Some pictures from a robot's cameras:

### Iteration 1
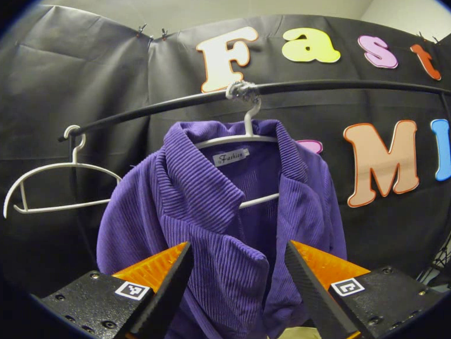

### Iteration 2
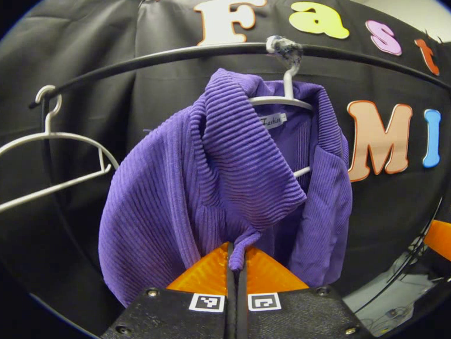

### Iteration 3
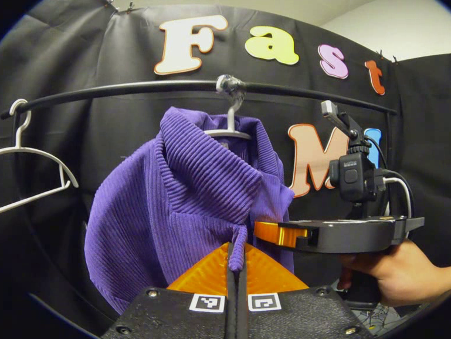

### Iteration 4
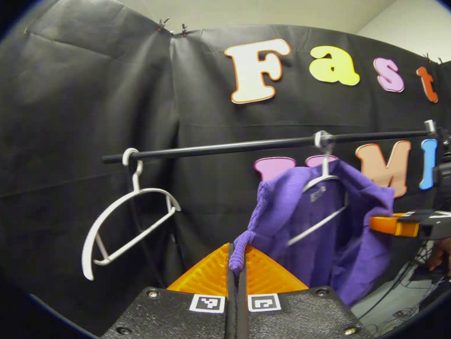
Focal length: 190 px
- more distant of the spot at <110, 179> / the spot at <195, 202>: The spot at <195, 202>.
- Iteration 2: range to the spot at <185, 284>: 8.2 centimetres.
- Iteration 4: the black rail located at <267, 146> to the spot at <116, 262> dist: 54.1 centimetres.
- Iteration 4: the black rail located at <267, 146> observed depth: 29.7 centimetres.
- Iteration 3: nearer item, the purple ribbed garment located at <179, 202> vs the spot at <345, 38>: The purple ribbed garment located at <179, 202>.
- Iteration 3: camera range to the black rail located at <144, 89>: 20.4 centimetres.
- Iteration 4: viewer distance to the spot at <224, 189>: 68.3 centimetres.
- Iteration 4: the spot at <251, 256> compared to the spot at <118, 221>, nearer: The spot at <251, 256>.
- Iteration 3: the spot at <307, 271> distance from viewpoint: 69.5 centimetres.
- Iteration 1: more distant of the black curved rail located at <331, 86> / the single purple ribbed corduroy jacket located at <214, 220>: The black curved rail.
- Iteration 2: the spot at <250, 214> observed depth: 12.4 centimetres.
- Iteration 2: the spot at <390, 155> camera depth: 44.6 centimetres.
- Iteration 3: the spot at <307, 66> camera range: 59.5 centimetres.
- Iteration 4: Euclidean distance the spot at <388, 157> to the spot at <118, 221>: 96.8 centimetres.
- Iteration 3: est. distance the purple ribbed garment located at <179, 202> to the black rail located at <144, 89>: 17.0 centimetres.
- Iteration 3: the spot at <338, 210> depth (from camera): 67.7 centimetres.
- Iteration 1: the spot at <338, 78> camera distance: 48.4 centimetres.
